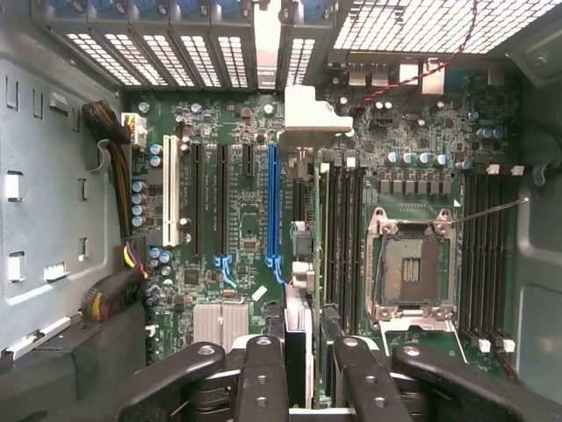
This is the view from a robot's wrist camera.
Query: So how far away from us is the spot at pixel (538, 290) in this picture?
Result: 270 millimeters
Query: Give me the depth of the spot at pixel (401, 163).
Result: 283 millimeters
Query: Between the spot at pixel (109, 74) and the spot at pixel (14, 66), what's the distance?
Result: 83 millimeters
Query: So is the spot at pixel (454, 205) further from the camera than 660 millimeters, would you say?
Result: No
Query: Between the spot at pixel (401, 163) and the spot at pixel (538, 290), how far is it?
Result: 147 millimeters
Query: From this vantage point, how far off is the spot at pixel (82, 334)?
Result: 188 millimeters
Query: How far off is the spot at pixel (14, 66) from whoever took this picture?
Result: 160 millimeters
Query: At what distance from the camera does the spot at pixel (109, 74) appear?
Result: 238 millimeters
